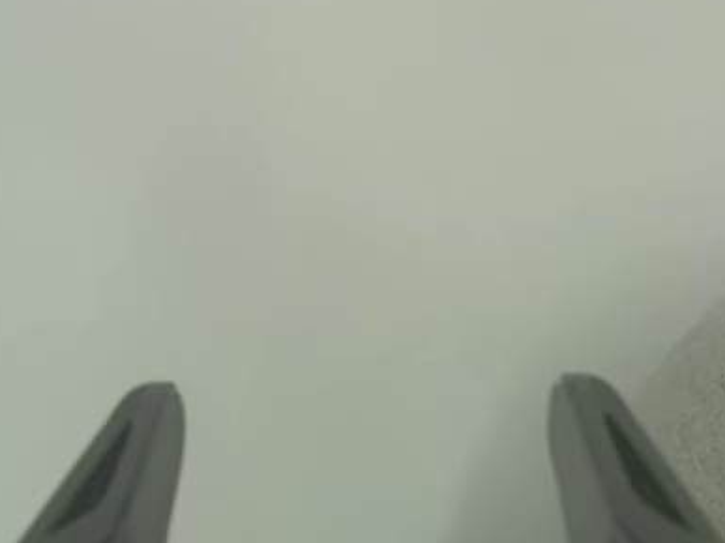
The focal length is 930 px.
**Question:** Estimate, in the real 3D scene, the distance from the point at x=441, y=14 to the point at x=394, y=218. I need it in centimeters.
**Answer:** 7.8 centimeters

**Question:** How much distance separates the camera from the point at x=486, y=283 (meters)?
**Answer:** 0.381 meters from the camera.

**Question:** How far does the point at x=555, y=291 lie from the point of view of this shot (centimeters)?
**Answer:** It's roughly 38.4 centimeters from the lens.

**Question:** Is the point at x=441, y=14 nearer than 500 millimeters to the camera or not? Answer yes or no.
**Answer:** Yes.

